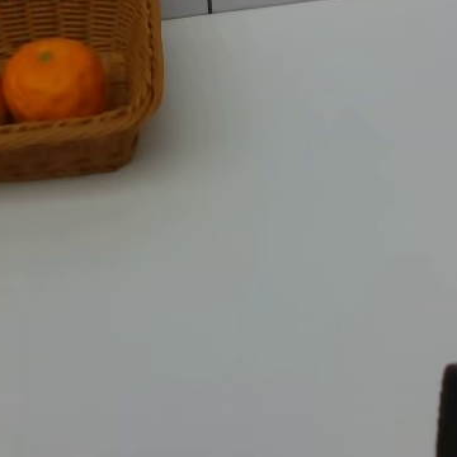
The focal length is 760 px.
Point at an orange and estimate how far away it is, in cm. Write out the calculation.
Location: (53, 76)
Edges: (4, 84), (104, 73)
Size in pixels = sqrt((104 - 4)^2 + (84 - 73)^2) = 101 px
True size: about 7.4 cm
Distance = focal length * true size / size in pixels = 760 * 7.4 / 101 = 55.7 cm
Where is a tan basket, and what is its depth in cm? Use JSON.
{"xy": [107, 6], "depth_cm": 64.7}
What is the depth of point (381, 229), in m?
0.495
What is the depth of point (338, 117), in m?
0.574
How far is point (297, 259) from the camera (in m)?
0.486
